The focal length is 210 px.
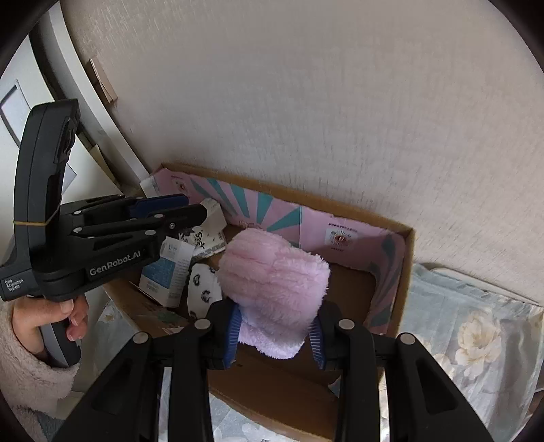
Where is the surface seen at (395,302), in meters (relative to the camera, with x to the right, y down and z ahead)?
(0.080, 0.046, 0.113)

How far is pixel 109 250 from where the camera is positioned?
9.8cm

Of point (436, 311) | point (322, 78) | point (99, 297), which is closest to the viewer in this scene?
point (322, 78)

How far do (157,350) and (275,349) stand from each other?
0.218 feet

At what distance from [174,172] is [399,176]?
0.247 m

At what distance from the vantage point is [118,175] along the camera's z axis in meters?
0.273

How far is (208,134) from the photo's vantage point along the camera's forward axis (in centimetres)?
17.9

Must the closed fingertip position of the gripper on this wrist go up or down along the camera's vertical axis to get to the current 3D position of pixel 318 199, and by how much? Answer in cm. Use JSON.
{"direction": "up", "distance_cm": 6.2}

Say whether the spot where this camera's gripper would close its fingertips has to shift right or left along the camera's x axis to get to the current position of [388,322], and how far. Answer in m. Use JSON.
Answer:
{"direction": "right", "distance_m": 0.073}

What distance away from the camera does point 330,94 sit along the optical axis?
10.4cm

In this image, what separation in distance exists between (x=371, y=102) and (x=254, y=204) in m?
0.142

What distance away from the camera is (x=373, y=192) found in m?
0.150

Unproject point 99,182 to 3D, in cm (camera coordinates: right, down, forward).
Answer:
(-25.1, -7.2, 21.7)

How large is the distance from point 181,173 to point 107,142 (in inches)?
5.24

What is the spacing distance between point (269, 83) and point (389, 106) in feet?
0.257

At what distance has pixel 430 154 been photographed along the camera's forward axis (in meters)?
0.098

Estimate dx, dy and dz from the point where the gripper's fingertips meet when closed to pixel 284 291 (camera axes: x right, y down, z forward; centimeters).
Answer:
(0.4, -0.9, -3.4)

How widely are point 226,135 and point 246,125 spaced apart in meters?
0.027

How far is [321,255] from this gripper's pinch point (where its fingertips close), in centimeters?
9.9

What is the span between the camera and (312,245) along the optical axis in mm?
206

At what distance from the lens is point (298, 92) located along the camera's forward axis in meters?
0.112

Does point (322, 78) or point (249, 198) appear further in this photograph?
point (249, 198)

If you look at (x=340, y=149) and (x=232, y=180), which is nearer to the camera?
(x=340, y=149)

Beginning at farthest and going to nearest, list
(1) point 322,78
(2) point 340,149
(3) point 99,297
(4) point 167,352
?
1. (3) point 99,297
2. (2) point 340,149
3. (1) point 322,78
4. (4) point 167,352

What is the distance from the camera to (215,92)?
0.135m

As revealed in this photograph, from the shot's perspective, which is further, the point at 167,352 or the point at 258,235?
the point at 258,235

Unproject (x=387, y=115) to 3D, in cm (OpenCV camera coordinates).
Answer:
(6.8, -6.9, 9.6)
